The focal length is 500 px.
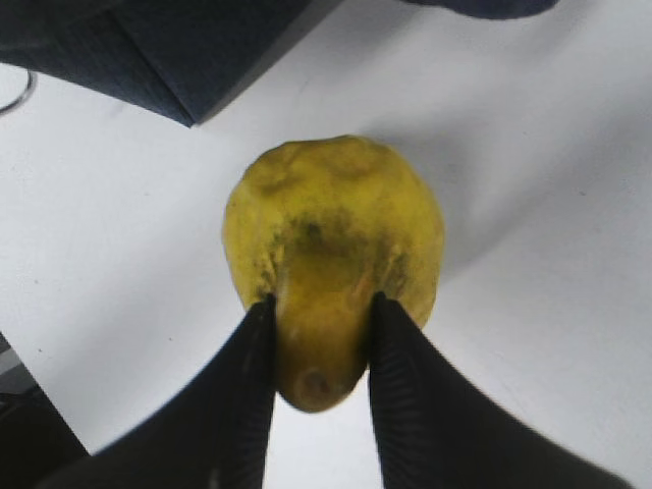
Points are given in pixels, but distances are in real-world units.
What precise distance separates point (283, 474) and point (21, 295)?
6.34 inches

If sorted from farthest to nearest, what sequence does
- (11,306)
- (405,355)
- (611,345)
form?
(11,306) > (611,345) > (405,355)

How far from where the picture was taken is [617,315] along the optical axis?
0.201 meters

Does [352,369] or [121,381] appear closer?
[352,369]

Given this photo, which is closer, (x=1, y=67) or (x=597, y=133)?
(x=597, y=133)

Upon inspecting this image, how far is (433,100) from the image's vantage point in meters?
0.217

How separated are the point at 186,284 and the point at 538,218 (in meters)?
0.161

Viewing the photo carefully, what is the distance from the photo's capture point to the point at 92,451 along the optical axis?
24.7cm

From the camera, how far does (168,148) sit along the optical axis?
246 millimetres

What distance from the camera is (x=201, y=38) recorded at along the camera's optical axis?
0.181 metres

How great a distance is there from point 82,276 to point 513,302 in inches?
8.12

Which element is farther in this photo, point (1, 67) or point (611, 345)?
point (1, 67)

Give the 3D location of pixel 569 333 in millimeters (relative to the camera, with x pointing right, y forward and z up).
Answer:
(98, 204, -44)

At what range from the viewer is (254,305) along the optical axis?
0.369ft

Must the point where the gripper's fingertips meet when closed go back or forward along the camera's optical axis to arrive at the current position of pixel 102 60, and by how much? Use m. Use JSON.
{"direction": "forward", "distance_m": 0.038}

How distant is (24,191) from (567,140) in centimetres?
26.3

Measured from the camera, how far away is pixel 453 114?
8.47 inches

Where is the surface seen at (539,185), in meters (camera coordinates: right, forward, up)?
(0.087, 0.208, 0.017)

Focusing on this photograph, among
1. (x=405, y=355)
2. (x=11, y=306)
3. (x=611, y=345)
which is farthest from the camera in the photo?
(x=11, y=306)

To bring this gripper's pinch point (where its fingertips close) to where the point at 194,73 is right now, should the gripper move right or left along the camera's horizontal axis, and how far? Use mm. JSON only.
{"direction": "left", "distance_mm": 50}

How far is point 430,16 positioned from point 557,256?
4.53 inches

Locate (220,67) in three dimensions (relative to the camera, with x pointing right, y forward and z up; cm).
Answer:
(-4.3, 20.1, 6.4)

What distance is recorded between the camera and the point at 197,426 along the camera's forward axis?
0.230 feet

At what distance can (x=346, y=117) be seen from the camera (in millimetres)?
226

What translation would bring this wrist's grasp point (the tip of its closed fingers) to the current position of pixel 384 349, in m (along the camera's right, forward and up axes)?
(0.012, -0.023, 0.001)

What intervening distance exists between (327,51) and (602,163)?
0.414ft

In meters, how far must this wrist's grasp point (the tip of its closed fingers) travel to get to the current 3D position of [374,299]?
0.015
